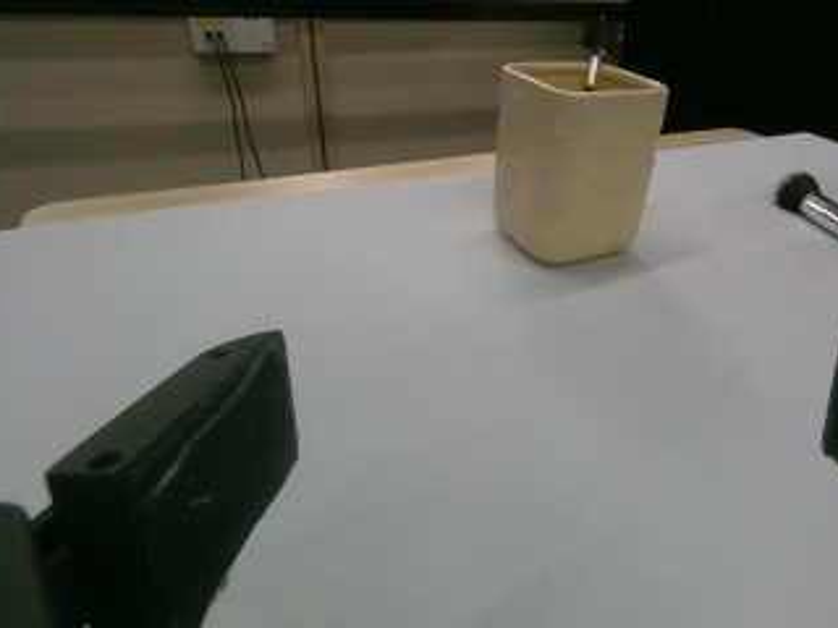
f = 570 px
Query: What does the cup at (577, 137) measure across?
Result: 10 centimeters
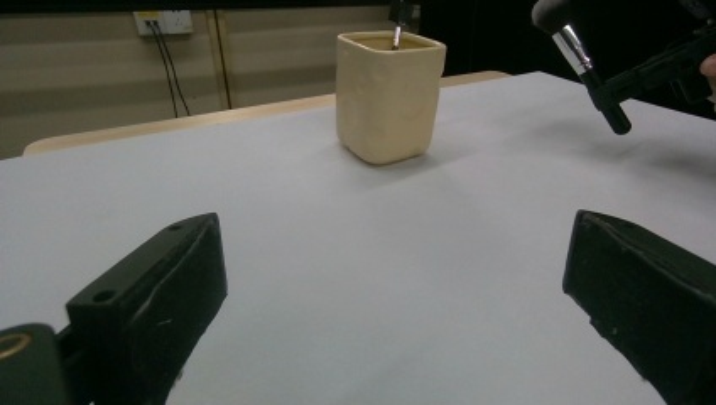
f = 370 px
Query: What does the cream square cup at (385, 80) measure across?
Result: 10 centimeters
